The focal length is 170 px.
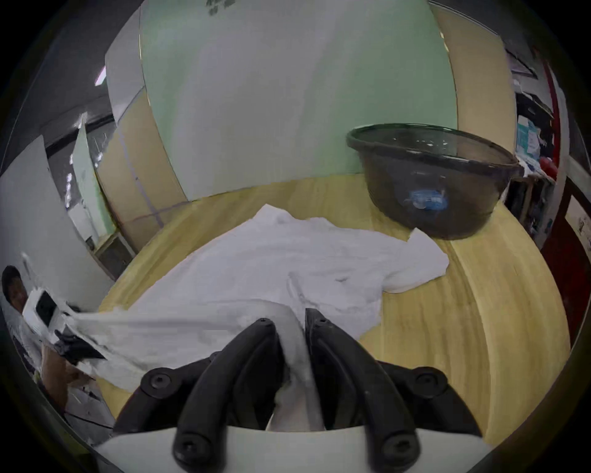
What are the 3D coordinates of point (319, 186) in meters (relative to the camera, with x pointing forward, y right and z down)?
(0.495, 0.070, -0.149)

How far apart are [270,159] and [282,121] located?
5.42 inches

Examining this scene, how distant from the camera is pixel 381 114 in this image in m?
0.376

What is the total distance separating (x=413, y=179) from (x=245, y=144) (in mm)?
529

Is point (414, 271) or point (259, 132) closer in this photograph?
point (414, 271)

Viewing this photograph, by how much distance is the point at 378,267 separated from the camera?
210 millimetres

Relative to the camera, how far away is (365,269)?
0.211 meters

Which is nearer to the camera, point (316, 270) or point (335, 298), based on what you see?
point (335, 298)

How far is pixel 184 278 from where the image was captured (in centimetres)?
30.4

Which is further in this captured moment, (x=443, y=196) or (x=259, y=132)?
(x=259, y=132)

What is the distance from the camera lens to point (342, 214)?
1.169ft

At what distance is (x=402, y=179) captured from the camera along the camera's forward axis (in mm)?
210

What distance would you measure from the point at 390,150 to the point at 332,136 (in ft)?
1.097

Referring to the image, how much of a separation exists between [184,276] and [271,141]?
0.466m

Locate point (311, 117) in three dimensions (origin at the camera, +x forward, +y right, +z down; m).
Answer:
(0.436, 0.046, -0.351)

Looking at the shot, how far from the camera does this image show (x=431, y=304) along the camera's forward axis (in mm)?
166

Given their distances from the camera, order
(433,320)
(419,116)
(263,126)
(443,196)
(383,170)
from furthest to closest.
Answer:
(263,126)
(419,116)
(383,170)
(443,196)
(433,320)

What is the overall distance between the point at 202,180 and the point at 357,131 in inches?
24.96

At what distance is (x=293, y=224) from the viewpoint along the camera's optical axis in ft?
1.106

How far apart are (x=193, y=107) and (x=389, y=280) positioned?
775 mm

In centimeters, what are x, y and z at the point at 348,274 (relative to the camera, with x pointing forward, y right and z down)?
(21.4, 6.8, 4.8)

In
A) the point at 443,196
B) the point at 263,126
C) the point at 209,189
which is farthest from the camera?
the point at 209,189

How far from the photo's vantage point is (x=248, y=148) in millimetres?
538
